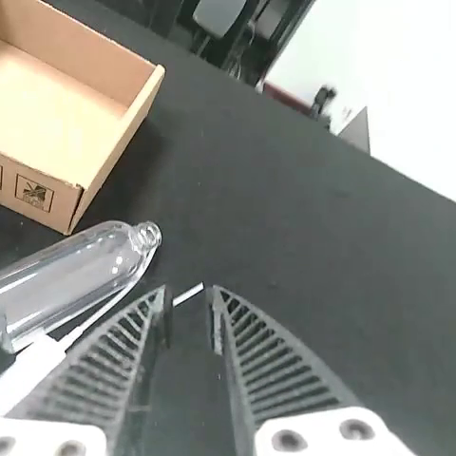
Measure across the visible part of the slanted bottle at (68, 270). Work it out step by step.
Real size ≈ 4.2 cm
Opposite edges: (55, 244), (88, 309)
Size in pixels = √((88 - 55)² + (309 - 244)²) = 73 px
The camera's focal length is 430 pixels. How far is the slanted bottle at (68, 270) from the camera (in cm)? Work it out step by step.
Distance = focal length · real size / size in pixels = 430 · 4.2 / 73 = 24.7 cm
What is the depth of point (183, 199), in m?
0.340
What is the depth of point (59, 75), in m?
0.362
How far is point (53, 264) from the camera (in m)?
0.232
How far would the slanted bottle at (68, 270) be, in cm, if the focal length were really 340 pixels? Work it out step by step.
Distance = focal length · real size / size in pixels = 340 · 4.2 / 73 = 19.6 cm
